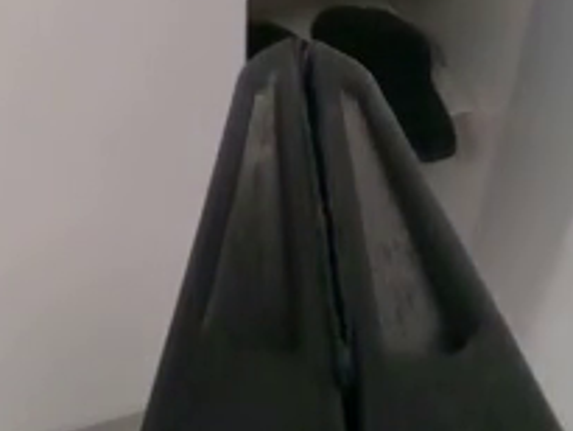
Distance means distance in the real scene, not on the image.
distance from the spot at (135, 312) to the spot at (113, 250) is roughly 0.07 m
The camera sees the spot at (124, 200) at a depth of 0.64 m.
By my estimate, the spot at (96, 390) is 0.78 m from the camera.
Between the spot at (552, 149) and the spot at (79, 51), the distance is 0.37 m.
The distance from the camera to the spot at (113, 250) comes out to 0.67 m.
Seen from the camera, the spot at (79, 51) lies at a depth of 0.55 m.
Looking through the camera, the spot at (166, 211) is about 0.66 m away.
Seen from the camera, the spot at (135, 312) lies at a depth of 0.72 m.
